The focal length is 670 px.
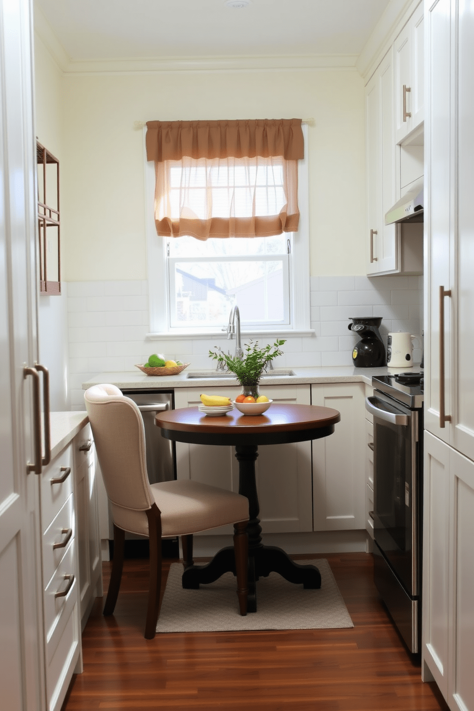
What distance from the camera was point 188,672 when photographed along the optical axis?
2480mm

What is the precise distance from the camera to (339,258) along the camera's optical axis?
13.9ft

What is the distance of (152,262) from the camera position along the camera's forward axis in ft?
13.7

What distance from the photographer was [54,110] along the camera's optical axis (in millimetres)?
3914

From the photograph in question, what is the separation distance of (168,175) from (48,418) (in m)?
2.66

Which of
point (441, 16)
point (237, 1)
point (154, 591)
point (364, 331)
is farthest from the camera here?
point (364, 331)

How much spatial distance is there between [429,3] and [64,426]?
76.7 inches

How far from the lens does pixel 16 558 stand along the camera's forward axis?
5.43 ft

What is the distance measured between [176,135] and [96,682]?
3.04m

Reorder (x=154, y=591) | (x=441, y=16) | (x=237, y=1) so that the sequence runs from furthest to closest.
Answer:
(x=237, y=1) > (x=154, y=591) > (x=441, y=16)

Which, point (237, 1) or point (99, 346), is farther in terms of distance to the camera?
point (99, 346)

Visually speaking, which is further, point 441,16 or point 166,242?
point 166,242

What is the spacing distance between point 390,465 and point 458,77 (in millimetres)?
1503

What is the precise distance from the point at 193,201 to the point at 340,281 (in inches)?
41.7

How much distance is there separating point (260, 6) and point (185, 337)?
1902 millimetres

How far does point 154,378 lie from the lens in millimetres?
3729

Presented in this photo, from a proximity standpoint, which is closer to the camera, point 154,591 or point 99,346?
point 154,591

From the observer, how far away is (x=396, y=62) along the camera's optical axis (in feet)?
11.3

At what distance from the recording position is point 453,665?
2.02m

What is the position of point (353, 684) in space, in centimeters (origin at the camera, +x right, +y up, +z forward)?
(42, -117, 237)

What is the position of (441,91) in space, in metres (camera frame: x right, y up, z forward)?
(0.64, 0.82, 2.08)

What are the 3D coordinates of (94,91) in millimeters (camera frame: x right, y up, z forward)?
(-883, 1639, 4141)

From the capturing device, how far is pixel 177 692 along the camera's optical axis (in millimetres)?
2350
